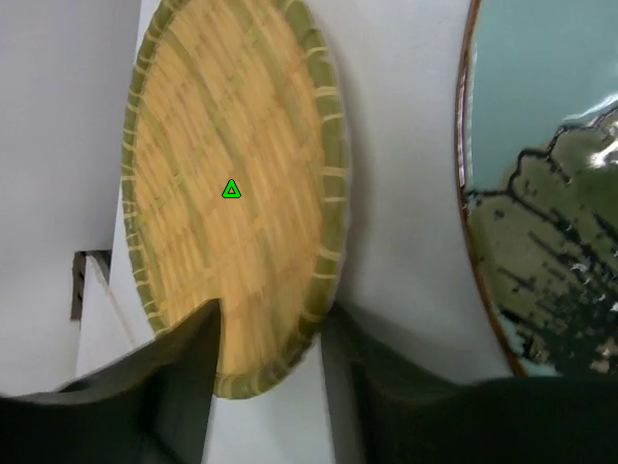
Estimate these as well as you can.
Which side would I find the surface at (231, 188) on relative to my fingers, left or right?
The surface at (231, 188) is positioned to the gripper's left.
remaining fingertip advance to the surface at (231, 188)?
In the gripper's forward direction, the gap from the tips to the surface at (231, 188) measures 5.3 centimeters.
